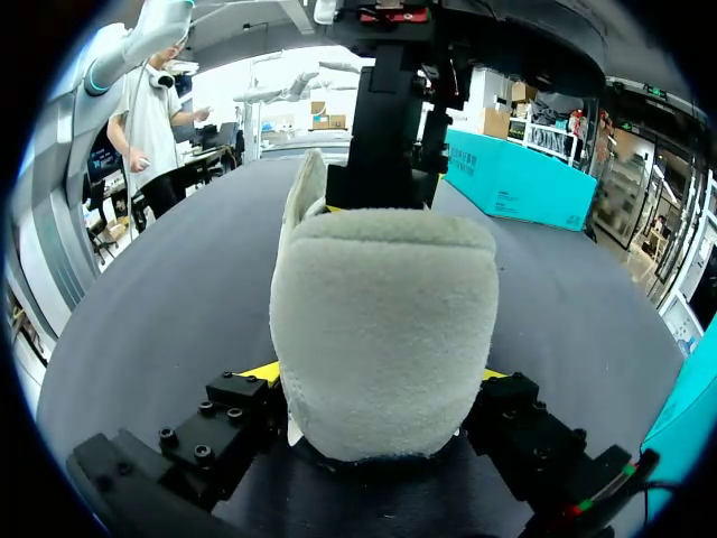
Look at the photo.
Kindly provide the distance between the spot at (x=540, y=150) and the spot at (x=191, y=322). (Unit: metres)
4.05 m
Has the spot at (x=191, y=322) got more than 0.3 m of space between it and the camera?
no
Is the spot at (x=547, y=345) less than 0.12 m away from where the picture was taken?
no
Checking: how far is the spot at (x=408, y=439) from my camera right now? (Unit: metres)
0.06 m
